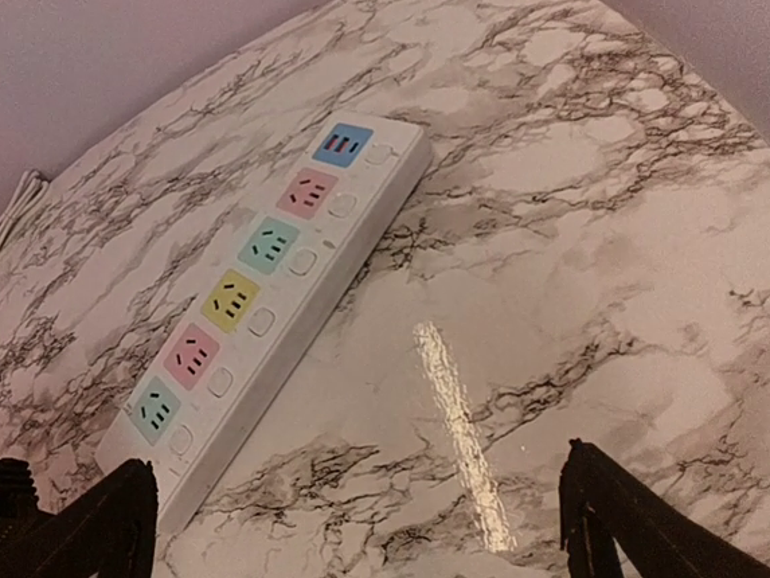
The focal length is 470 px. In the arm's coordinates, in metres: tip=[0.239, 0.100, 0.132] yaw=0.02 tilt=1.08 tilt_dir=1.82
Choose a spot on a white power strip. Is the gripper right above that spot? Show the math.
White power strip: pixel (243, 335)
Spot straight below the gripper: (461, 503)
Gap right in the image: about -0.108 m
Gap up in the image: about 0.097 m
Image right, in the arm's axes = (cos(yaw), sin(yaw)) = (cos(0.02), sin(0.02)) = (1.000, 0.020)
Image up, in the arm's axes = (-sin(yaw), cos(yaw)) = (-0.020, 1.000)
Move = gap right * image right + gap up * image up = -0.108 * (1.000, 0.020) + 0.097 * (-0.020, 1.000) = (-0.110, 0.095) m
Goal = tip + move = (0.239, 0.100) + (-0.110, 0.095) = (0.129, 0.195) m
Length of the move = sqrt((-0.110)^2 + 0.095^2) = 0.145 m
Lined up (within 0.02 m)? 0.145 >= 0.02, so no
